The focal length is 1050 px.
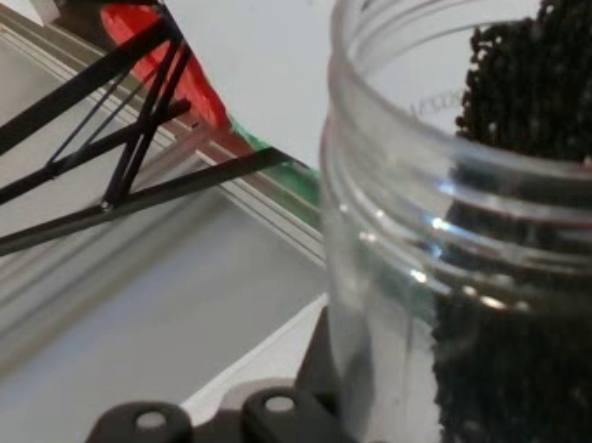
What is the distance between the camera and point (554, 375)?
13.1cm

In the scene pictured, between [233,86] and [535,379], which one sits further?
[233,86]

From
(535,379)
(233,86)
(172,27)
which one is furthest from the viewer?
(172,27)

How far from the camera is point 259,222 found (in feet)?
3.56

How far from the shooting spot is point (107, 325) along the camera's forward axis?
106.0 centimetres

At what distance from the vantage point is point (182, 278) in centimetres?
107.2

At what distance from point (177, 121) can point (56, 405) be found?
1.209 feet

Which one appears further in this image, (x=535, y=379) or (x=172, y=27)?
(x=172, y=27)

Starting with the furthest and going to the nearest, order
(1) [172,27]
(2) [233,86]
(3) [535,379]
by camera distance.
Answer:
1. (1) [172,27]
2. (2) [233,86]
3. (3) [535,379]

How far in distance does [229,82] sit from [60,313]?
1.386ft

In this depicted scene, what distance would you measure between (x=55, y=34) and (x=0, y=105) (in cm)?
14.3

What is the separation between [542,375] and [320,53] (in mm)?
470

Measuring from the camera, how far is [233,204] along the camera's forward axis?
1.13 m

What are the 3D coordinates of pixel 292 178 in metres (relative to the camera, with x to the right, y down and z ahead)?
(-0.003, -0.040, 0.988)

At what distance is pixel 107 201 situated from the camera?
82.0 centimetres

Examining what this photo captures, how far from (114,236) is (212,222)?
0.340 feet

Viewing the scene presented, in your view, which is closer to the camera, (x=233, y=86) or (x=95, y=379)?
(x=233, y=86)

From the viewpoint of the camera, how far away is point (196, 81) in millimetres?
1060

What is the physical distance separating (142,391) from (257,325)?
11.8cm

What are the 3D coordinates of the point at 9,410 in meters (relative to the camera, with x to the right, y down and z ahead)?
(-0.270, 0.178, 1.013)

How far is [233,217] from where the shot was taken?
43.96 inches

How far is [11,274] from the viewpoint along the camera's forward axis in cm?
109.4

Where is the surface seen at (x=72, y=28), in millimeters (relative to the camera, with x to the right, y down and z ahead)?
(-343, -297, 1611)
